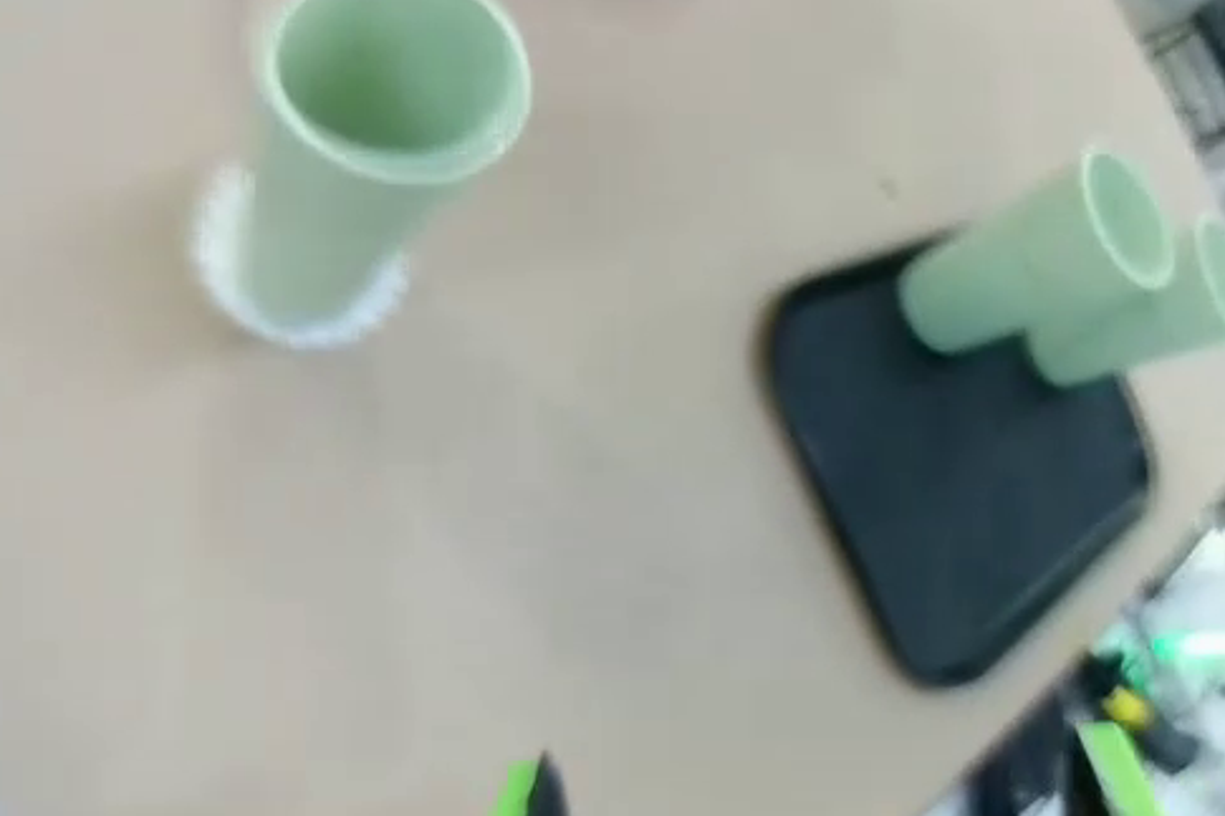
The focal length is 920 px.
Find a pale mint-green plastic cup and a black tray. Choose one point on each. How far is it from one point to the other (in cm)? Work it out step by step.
Pale mint-green plastic cup: pixel (1072, 248), depth ≈ 47.2 cm
Black tray: pixel (971, 481), depth ≈ 58.8 cm
Difference across the image ≈ 13.3 cm
Depth difference = 58.8 - 47.2 = 11.6 cm
Straight-line distance = √(difference across the image² + depth difference²) = √(13.3² + 11.6²) = 17.6 cm
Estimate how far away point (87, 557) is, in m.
0.296
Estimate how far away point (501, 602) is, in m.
0.396
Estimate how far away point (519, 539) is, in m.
0.408
